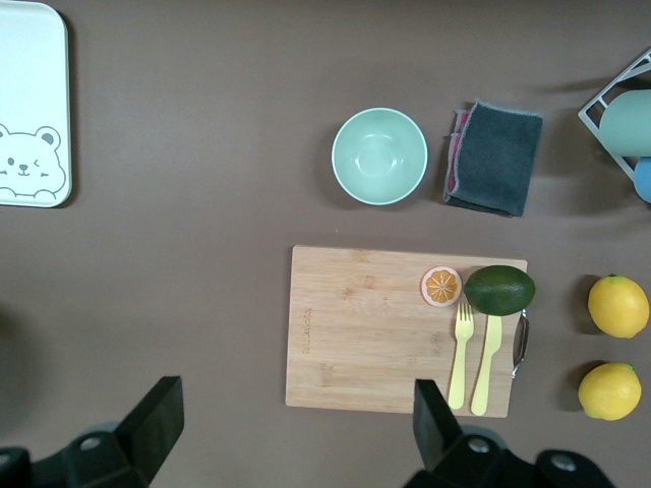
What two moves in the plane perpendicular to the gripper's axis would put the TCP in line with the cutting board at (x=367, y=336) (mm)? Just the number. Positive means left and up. [-71, -115]
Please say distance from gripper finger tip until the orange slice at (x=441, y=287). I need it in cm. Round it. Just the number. 42
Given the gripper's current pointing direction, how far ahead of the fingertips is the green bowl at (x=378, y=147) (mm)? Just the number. 383
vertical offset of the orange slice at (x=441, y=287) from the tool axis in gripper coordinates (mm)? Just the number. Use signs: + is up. -42
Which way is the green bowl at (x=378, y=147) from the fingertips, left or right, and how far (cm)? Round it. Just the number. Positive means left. -8
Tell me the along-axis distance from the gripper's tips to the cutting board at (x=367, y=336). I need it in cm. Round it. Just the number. 39
